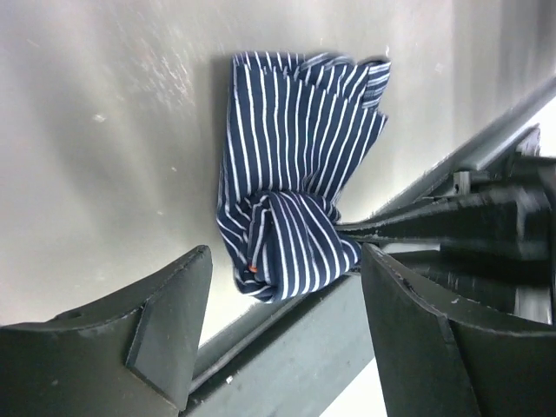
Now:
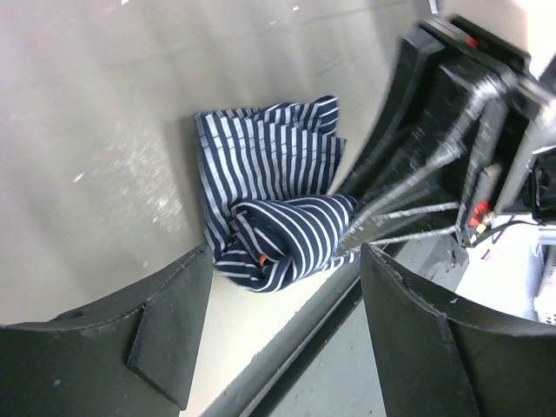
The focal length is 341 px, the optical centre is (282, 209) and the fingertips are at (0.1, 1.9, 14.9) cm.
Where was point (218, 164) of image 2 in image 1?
[246, 122]
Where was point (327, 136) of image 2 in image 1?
[369, 109]
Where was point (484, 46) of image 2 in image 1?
out of view
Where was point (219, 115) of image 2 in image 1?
[259, 64]
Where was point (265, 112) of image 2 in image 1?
[308, 67]
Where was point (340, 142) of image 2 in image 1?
[381, 118]
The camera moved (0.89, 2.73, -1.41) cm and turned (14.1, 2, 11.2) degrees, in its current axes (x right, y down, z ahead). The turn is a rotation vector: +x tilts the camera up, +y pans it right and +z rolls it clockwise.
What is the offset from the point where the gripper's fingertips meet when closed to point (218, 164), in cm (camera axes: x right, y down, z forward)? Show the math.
Same point in image 1: (246, 122)
Lens distortion: small
With the camera's turn undone = (246, 122) rotated by (-14.1, -2, -11.2) degrees = (227, 217)
Shift in y = 217 - 164 = 53 px
Pixels from centre = 217 - 209 = 8 px
Depth = (focal length * move down - pixels from centre * move ahead) / shift = (341 * 2.73 - 8 * (-1.41)) / 53 = (930.93 - (-11.28)) / 53 = 942.21 / 53 = 17.8 cm
Right of the camera = (x - centre x) * depth / focal length = (218 - 282) * 17.8 / 341 = -3.3 cm
Down from the camera = (y - centre y) * depth / focal length = (164 - 209) * 17.8 / 341 = -2.3 cm
From the fingertips = (right, down, depth) - fingertips = (-3.3, -2.3, 17.8) - (0.1, 1.9, 14.9) = (-3.4, -4.2, 2.9) cm
Would closing now pinch that exact spot? no
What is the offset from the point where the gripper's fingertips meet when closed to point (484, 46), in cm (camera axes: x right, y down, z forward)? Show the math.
Same point in image 1: out of view, so can't triangulate
Estimated depth ≈ 14.4 cm
Right of the camera ≈ 8.7 cm
Down from the camera ≈ -7.0 cm
From the fingertips = (right, down, depth) - fingertips = (8.7, -7.0, 14.4) - (0.1, 1.9, 14.9) = (8.6, -8.9, -0.5) cm
Would closing now pinch that exact spot? no
